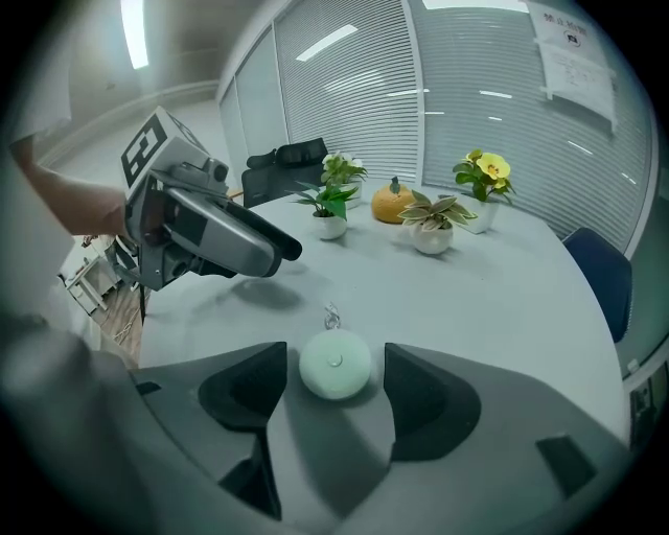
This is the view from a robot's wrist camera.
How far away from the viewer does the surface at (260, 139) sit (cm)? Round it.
Approximately 141 cm.
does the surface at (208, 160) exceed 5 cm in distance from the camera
Yes.
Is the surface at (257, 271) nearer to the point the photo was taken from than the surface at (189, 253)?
Yes.
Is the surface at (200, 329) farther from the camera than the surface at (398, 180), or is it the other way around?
The surface at (398, 180).
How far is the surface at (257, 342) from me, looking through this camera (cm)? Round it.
Approximately 13 cm.
